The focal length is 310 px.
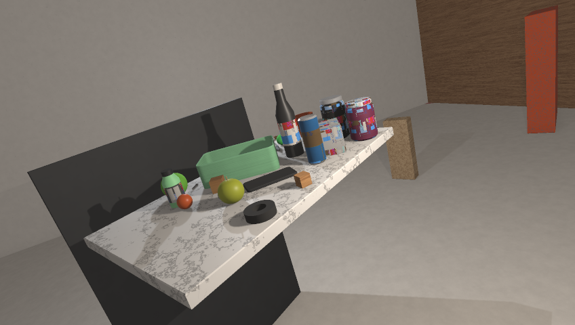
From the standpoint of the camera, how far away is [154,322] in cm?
114.9

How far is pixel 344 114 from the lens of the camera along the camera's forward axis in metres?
1.031

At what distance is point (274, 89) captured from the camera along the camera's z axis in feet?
3.104

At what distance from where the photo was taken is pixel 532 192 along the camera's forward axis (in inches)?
82.73

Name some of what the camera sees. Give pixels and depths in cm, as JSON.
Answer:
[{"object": "bin", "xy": [241, 162], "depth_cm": 90.6}, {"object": "bottle", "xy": [171, 186], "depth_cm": 82.4}, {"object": "jar", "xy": [361, 119], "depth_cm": 94.0}]

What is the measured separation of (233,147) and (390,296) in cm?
114.9

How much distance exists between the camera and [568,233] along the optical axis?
5.505ft

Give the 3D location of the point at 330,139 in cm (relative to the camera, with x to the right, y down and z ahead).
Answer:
(12.4, -6.7, 89.9)

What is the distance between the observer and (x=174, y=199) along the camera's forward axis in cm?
83.4

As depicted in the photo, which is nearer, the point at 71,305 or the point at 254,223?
the point at 254,223

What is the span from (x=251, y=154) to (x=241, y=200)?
172 millimetres

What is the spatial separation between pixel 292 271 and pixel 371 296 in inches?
17.03

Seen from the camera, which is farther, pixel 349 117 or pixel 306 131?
pixel 349 117

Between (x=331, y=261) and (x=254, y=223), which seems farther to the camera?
(x=331, y=261)

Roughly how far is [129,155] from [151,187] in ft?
0.454

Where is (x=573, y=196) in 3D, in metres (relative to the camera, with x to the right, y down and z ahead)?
(1.792, 0.210, 1.957)

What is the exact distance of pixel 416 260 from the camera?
1783mm

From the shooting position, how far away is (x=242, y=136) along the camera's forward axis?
4.752ft
